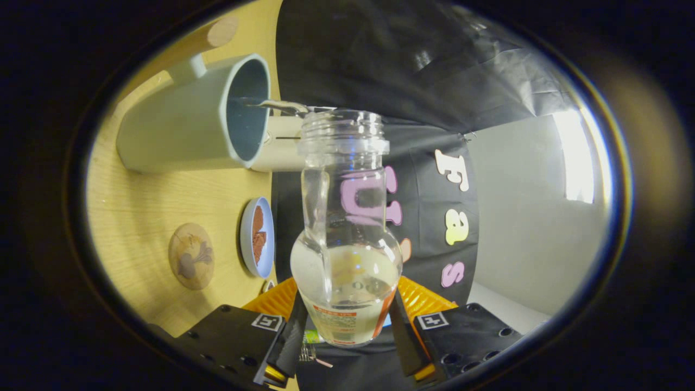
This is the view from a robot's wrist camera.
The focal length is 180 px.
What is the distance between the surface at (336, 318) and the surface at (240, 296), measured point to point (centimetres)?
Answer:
27.7 cm.
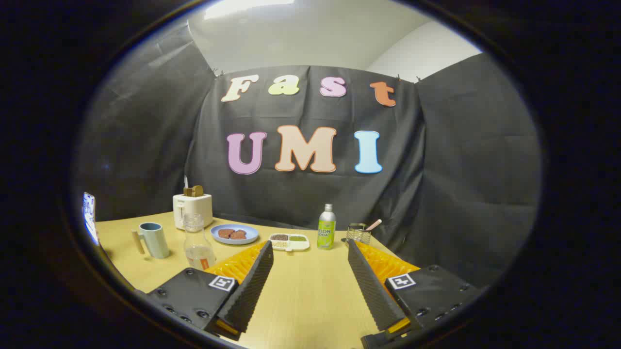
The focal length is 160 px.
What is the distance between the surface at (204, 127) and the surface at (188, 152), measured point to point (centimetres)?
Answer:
27.5 cm.
